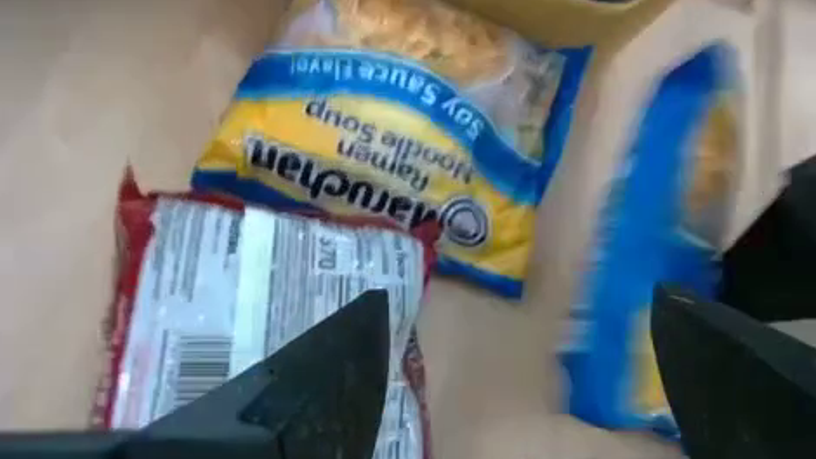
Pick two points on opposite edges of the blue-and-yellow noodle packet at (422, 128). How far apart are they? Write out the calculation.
Actual span ≈ 13.0 cm
Edges: (249, 69), (551, 173)
Span in the image = sqrt((551 - 249)^2 + (173 - 69)^2) = 319 px
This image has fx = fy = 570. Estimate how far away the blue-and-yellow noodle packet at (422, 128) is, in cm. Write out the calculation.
Distance from the camera = focal length * actual span / span in the image = 570 * 13.0 / 319 = 23.2 cm
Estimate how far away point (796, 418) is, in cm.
6.4
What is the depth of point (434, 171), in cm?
22.0
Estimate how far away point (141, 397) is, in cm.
15.8
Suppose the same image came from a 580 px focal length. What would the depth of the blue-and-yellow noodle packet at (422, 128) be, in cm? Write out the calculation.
Distance from the camera = focal length * actual span / span in the image = 580 * 13.0 / 319 = 23.6 cm
